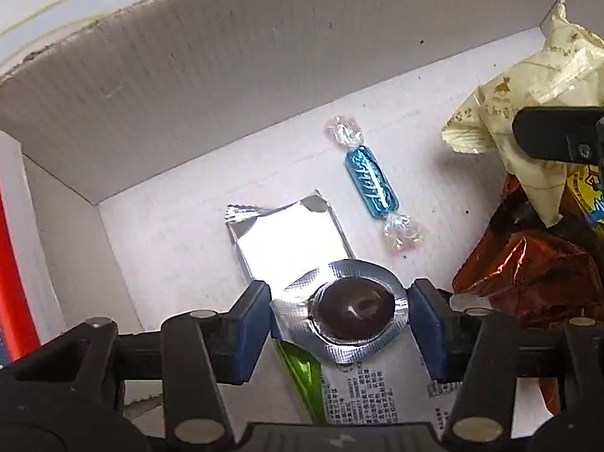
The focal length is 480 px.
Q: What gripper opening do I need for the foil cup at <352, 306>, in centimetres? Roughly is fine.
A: 5
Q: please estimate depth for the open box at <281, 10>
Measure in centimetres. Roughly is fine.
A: 16
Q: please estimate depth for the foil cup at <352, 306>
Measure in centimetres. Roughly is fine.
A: 16
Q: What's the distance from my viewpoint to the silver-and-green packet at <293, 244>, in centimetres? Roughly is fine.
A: 19
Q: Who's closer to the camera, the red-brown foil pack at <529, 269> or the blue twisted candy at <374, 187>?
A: red-brown foil pack
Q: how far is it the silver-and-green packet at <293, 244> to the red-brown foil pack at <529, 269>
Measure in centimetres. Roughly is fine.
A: 9
